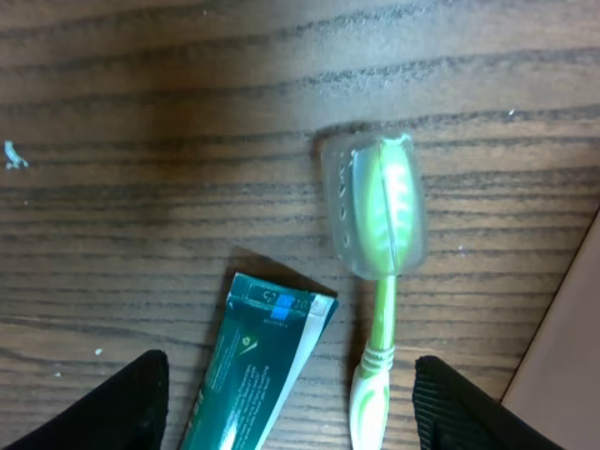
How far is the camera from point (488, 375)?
0.144 metres

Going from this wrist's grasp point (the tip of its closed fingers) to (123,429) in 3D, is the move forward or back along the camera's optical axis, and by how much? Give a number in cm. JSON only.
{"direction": "back", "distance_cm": 2.5}

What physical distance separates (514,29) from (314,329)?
0.326ft

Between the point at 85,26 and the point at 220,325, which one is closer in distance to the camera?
the point at 85,26

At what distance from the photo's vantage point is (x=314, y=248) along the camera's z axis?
0.121 metres

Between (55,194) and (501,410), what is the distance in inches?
4.52

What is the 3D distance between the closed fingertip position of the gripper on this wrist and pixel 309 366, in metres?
0.043

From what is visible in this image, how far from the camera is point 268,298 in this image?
118 mm

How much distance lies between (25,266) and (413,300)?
117 mm

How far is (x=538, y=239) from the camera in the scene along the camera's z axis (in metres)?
0.128

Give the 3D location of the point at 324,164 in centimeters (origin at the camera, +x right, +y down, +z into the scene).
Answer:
(0.7, -1.7, 11.3)

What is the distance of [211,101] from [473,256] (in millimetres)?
91

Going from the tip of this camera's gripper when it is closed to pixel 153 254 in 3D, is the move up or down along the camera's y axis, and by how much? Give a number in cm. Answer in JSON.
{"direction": "up", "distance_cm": 2.6}

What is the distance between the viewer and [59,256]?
0.114m

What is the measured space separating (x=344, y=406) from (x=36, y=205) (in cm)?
11.6

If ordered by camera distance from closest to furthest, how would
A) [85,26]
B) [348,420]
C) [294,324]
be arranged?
[85,26], [294,324], [348,420]

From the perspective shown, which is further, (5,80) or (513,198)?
(513,198)

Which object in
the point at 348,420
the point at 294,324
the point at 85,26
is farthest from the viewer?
the point at 348,420

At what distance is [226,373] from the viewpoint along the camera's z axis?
119 mm

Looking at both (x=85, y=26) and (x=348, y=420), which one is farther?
(x=348, y=420)

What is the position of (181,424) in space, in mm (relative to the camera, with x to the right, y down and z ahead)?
(-41, 69, 138)

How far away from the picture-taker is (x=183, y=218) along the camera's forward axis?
0.114 m

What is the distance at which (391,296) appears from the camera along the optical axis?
0.389 ft

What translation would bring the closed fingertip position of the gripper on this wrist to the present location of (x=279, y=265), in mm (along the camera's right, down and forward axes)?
(-4, -22, 27)

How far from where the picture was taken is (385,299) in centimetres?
11.8

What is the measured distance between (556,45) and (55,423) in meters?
0.141

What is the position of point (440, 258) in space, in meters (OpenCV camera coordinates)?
(0.044, 0.010, 0.127)
